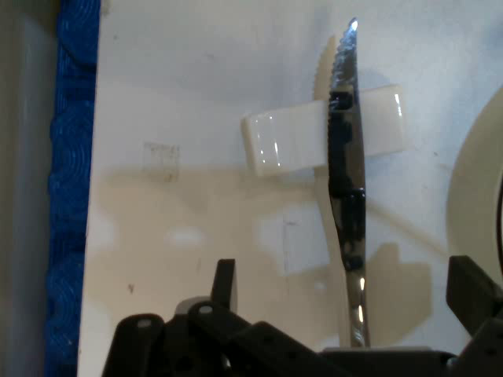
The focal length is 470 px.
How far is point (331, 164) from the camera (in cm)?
22.7
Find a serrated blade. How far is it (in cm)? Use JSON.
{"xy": [346, 162], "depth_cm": 22.6}
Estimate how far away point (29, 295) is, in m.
0.478
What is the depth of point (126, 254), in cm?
25.7
